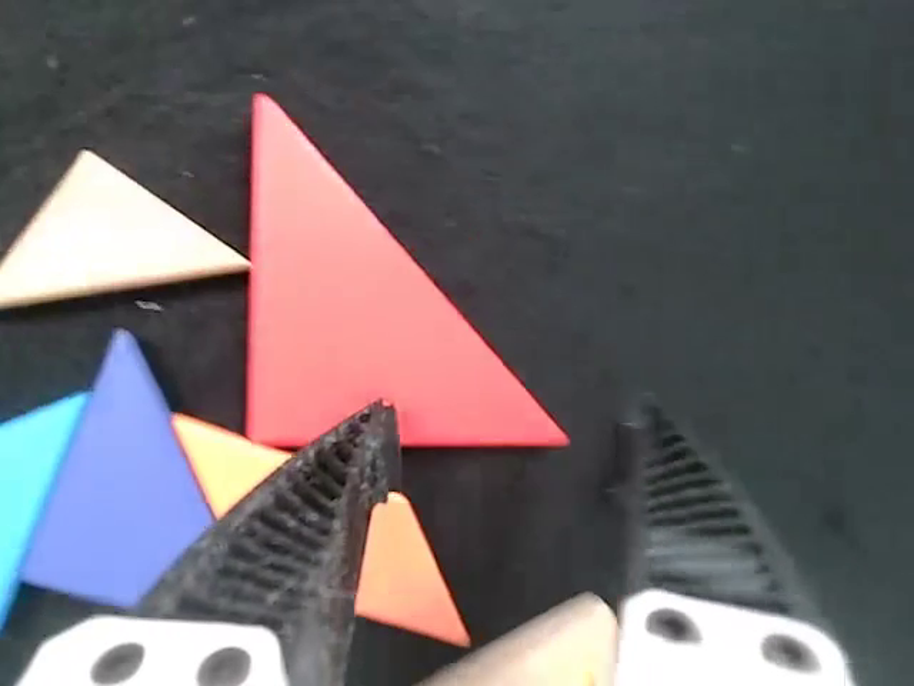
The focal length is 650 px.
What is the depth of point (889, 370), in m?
0.19
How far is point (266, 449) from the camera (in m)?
0.14
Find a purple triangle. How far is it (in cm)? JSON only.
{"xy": [109, 488], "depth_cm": 12.8}
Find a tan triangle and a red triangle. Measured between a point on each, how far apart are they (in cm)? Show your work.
Tan triangle: pixel (109, 236), depth ≈ 13.0 cm
Red triangle: pixel (343, 345), depth ≈ 14.3 cm
Offset across the image ≈ 5.0 cm
Depth offset = 14.3 − 13.0 = 1.3 cm
Straight-line distance = √(offset across the image² + depth offset²) = √(5.0² + 1.3²) = 5.2 cm
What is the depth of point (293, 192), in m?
0.14
